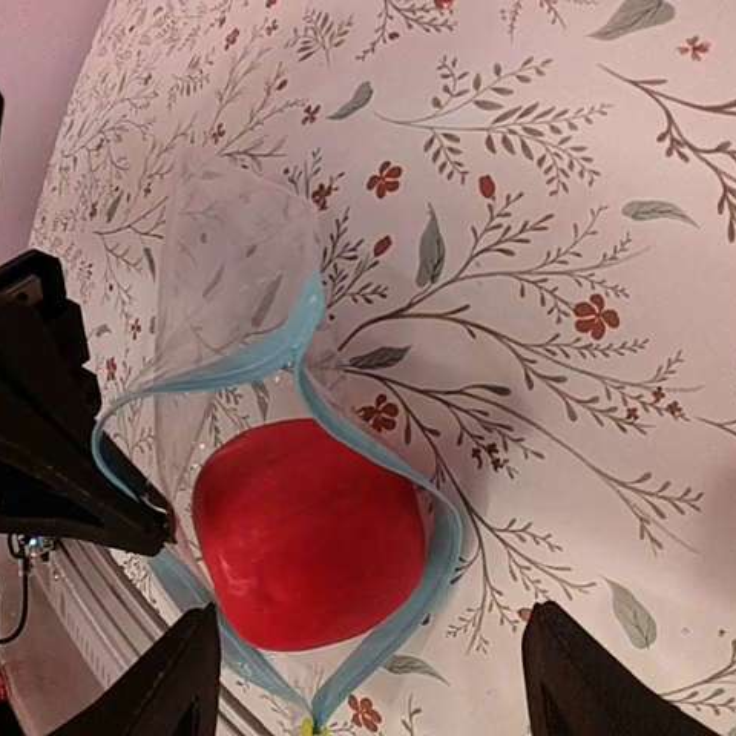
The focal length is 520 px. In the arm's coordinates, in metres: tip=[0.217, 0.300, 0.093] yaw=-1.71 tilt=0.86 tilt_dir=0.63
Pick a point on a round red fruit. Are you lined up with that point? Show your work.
Round red fruit: at (308, 537)
Going straight down, the gripper lands at: (532, 548)
Offset right in the picture: about -0.036 m
Offset up in the picture: about 0.013 m
Picture right, in the arm's axes = (cos(yaw), sin(yaw)) = (cos(-1.71), sin(-1.71)) = (-0.139, -0.990)
Picture up, in the arm's axes = (-sin(yaw), cos(yaw)) = (0.990, -0.139)
Move = offset right * picture right + offset up * picture up = -0.036 * (-0.139, -0.990) + 0.013 * (0.990, -0.139) = (0.018, 0.034) m
Target = tip + move = (0.217, 0.300) + (0.018, 0.034) = (0.235, 0.334) m
Length of the move = sqrt(0.018^2 + 0.034^2) = 0.038 m
Lined up (within 0.02 m)? 0.038 >= 0.02, so no
